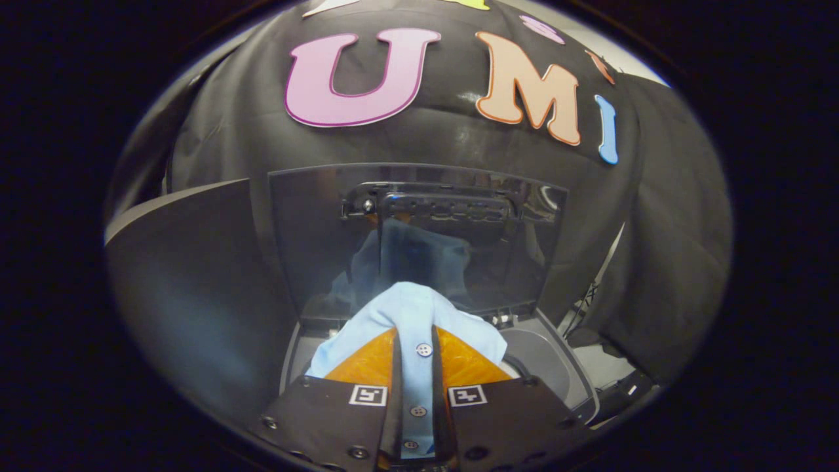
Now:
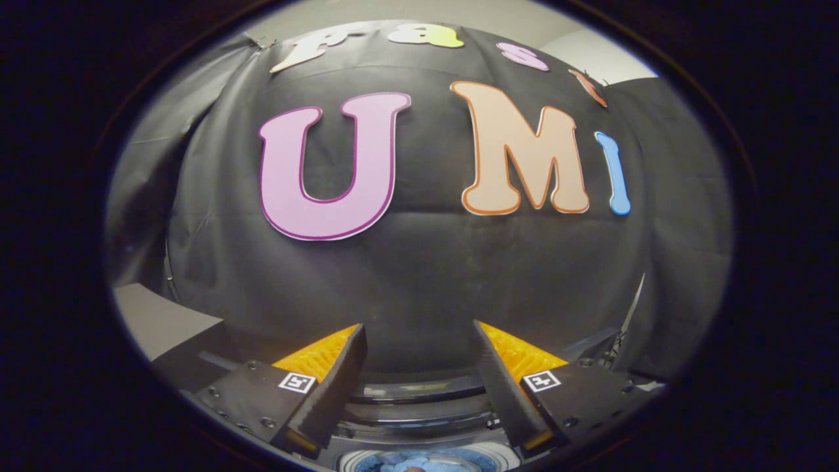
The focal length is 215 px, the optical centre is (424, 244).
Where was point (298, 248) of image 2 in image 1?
[317, 135]
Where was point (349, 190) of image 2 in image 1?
[377, 88]
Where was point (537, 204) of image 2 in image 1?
[536, 125]
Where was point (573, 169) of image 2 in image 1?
[569, 111]
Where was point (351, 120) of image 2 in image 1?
[386, 43]
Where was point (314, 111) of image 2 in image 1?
[351, 36]
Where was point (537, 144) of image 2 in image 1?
[542, 85]
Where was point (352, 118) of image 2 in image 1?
[387, 42]
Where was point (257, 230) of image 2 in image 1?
[277, 124]
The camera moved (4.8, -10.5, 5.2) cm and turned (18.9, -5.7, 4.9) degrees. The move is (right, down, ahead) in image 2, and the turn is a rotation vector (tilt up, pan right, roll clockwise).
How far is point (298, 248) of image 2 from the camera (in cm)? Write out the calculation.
In image 1: (317, 135)
Lens distortion: too large to triangulate
Depth ≈ 33.5 cm
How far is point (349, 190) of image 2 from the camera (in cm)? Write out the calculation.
In image 1: (377, 88)
Lens distortion: too large to triangulate
Depth ≈ 32.1 cm
